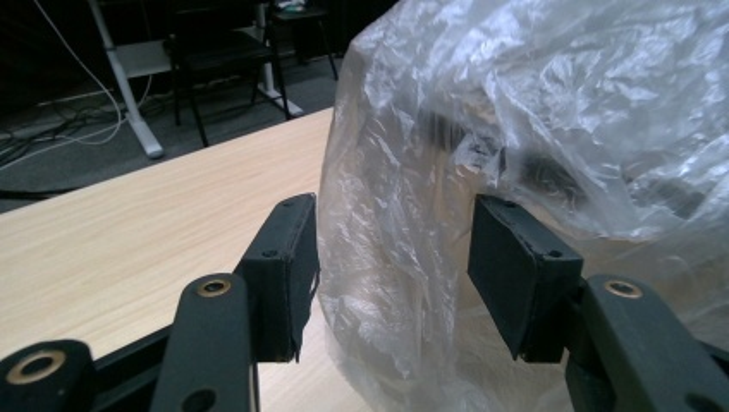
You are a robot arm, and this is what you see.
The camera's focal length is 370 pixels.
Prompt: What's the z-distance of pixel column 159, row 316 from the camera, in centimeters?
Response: It's about 34.6 cm away.

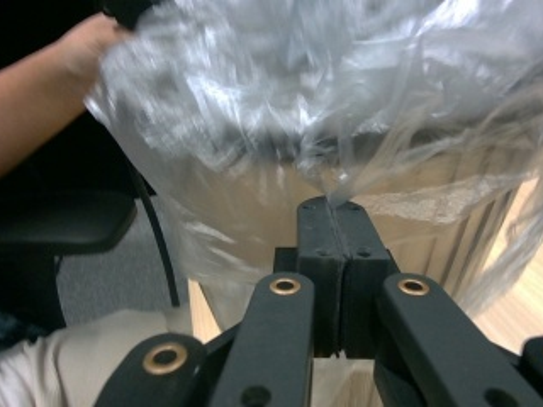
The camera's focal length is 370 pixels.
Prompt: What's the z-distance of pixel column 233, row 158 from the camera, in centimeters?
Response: It's about 13.3 cm away.

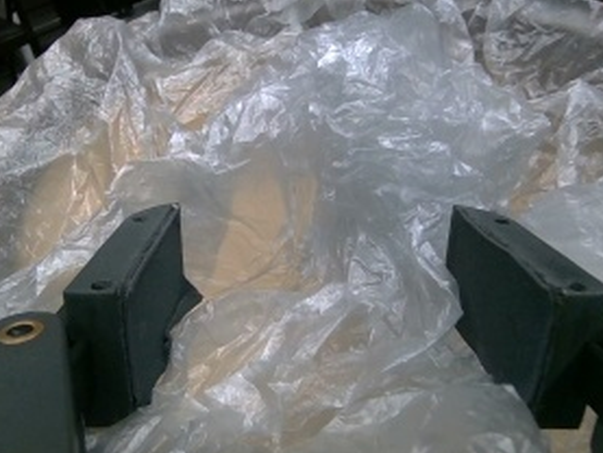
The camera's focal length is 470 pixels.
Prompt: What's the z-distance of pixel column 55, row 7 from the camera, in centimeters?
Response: It's about 233.7 cm away.

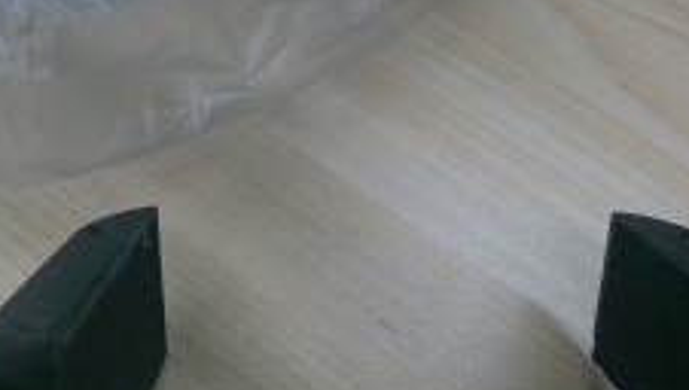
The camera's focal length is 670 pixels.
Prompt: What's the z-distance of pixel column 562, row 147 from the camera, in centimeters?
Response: It's about 13.1 cm away.

